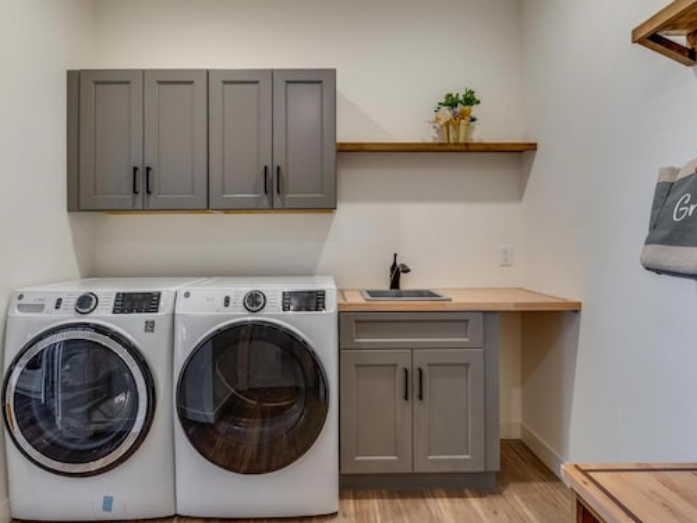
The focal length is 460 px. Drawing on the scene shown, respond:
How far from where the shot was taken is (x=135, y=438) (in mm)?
1894

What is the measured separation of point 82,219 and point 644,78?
275 cm

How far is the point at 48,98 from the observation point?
2.16m

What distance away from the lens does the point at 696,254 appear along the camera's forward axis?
51.2 inches

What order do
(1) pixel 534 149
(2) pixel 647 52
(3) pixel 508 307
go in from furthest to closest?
(1) pixel 534 149
(3) pixel 508 307
(2) pixel 647 52

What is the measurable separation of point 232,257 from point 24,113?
4.10ft

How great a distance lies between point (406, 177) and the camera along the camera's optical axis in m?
2.80

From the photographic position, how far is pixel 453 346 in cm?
223

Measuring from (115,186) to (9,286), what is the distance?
2.36 feet

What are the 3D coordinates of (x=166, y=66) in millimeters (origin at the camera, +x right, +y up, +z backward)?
(-1108, 1188, -2703)

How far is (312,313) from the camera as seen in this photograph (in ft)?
6.47

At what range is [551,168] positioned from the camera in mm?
2466

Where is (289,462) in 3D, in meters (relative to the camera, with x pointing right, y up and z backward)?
(-0.25, -0.85, -1.97)

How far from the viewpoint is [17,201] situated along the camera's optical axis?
1.94 metres

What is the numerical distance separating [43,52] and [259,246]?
57.3 inches

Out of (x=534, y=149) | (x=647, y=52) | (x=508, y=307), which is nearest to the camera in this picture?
(x=647, y=52)

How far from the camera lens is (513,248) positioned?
2.85 m

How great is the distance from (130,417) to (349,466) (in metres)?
1.02

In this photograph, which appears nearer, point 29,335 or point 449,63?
point 29,335

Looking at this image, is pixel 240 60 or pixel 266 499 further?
pixel 240 60

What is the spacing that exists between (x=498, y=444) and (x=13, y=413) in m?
2.14

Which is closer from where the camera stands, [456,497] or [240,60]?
[456,497]

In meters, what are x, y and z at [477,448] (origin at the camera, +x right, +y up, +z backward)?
(0.61, -0.89, -2.25)
